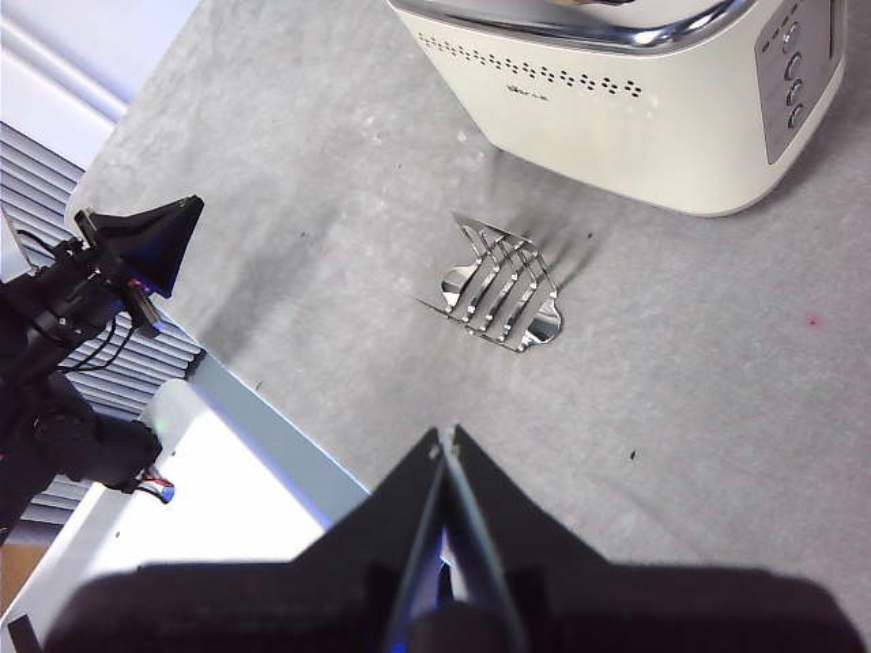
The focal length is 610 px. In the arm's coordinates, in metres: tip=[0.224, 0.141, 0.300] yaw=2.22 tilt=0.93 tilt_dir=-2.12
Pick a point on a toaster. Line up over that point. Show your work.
Toaster: at (682, 105)
Going straight down, the gripper lands at: (663, 588)
Error right in the image ≈ 0.061 m
Error up in the image ≈ 0.215 m
Image right, in the arm's axes = (cos(yaw), sin(yaw)) = (cos(2.22), sin(2.22)) = (-0.605, 0.797)
Image up, in the arm's axes = (-sin(yaw), cos(yaw)) = (-0.797, -0.605)
Move = error right * image right + error up * image up = 0.061 * (-0.605, 0.797) + 0.215 * (-0.797, -0.605) = (-0.208, -0.081) m
Goal = tip + move = (0.224, 0.141) + (-0.208, -0.081) = (0.016, 0.060) m
Length of the move = sqrt((-0.208)^2 + (-0.081)^2) = 0.223 m
Lined up before moving (within 0.02 m)? 0.223 >= 0.02, so no
